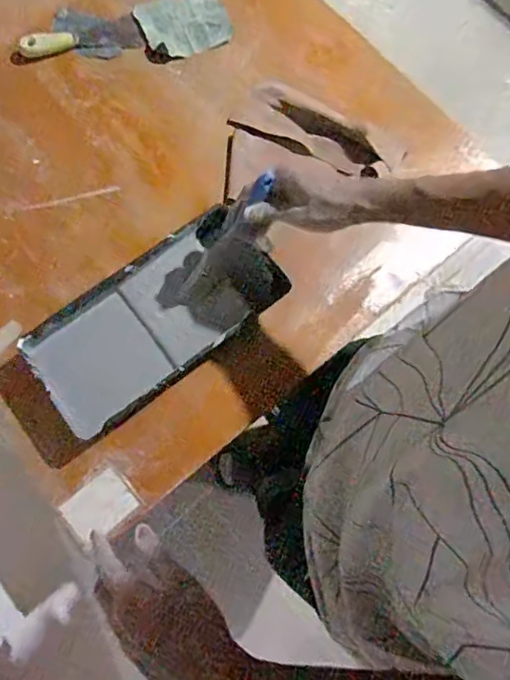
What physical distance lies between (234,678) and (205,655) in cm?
2.5

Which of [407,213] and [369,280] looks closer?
[407,213]

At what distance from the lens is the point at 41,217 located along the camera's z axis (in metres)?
0.720

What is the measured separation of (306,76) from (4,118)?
0.452 metres

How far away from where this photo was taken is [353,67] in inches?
32.72

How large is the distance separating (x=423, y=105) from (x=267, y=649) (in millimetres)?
755

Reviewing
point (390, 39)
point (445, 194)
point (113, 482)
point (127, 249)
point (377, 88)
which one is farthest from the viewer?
point (390, 39)

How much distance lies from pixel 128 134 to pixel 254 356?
0.371 m

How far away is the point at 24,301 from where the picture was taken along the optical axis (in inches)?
27.21

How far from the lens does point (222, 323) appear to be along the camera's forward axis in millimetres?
694

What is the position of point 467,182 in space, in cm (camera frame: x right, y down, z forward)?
(18.8, -14.4, 51.0)

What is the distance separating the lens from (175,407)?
686 millimetres

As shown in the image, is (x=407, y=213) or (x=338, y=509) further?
(x=407, y=213)

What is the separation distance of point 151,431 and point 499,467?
0.472 m

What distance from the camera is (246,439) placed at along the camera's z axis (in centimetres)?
67.3

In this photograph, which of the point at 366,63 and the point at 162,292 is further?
the point at 366,63

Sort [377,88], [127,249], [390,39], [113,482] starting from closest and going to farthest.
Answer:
[113,482], [127,249], [377,88], [390,39]

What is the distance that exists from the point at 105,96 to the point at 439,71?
169.8cm

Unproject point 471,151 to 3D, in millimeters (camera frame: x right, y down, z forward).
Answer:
(303, -271, 805)

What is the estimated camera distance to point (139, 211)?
748mm

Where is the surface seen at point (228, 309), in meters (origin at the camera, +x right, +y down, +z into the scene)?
(-0.038, -0.040, 0.693)

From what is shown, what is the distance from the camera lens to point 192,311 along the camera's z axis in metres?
0.689

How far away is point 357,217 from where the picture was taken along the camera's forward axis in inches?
22.18
